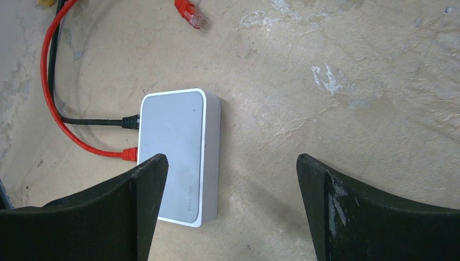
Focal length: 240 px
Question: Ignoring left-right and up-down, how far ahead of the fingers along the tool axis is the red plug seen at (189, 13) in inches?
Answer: About 5.3 inches

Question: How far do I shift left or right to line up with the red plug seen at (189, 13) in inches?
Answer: Left by 1.5 inches

